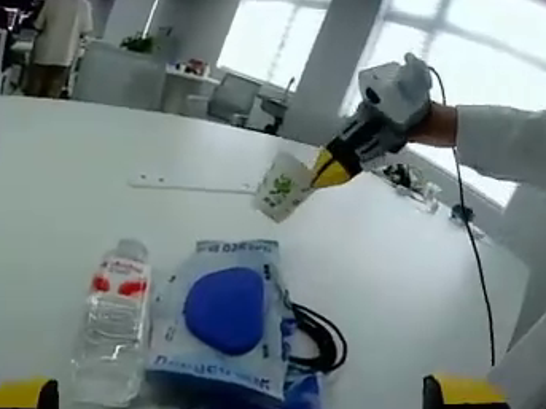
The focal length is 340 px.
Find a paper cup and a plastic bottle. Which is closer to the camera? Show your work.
Paper cup: pixel (285, 186), depth ~ 41.4 cm
Plastic bottle: pixel (109, 358), depth ~ 20.0 cm
Compare the depths: 20.0 < 41.4
Closer to the camera: plastic bottle
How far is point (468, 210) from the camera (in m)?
1.502
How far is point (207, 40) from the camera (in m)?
4.610
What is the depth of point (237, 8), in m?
4.045
